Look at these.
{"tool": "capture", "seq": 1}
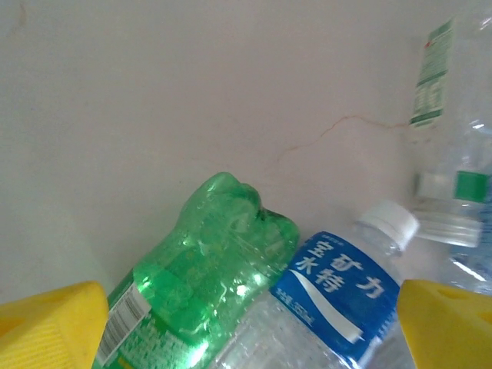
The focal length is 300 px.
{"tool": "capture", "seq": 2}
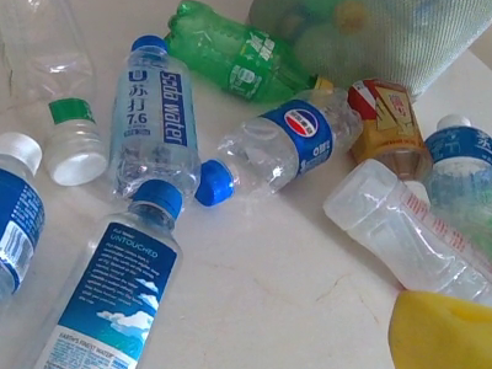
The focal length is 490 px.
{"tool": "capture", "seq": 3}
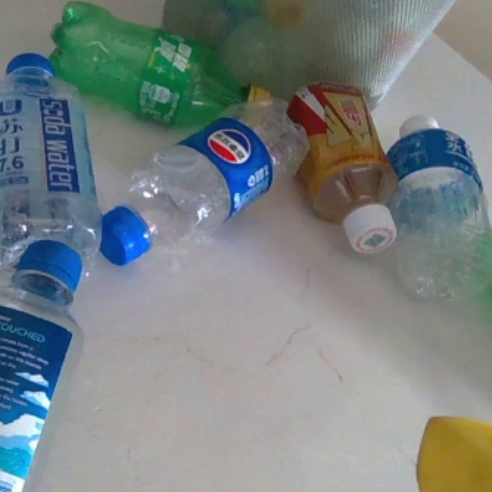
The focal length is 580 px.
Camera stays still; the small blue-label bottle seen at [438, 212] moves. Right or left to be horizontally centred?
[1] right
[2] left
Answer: [2] left
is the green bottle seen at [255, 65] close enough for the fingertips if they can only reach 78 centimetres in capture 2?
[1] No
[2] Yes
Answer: [2] Yes
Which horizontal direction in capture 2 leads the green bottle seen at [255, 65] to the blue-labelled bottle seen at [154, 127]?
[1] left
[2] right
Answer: [1] left
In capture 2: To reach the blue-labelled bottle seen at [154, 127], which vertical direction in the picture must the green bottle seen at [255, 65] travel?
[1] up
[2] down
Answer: [2] down
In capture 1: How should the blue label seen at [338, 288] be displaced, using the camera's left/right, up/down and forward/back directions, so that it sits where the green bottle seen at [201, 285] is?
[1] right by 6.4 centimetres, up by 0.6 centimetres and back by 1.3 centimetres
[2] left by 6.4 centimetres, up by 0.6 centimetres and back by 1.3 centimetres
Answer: [2] left by 6.4 centimetres, up by 0.6 centimetres and back by 1.3 centimetres
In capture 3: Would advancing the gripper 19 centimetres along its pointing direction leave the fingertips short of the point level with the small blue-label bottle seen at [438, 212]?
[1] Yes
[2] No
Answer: [1] Yes
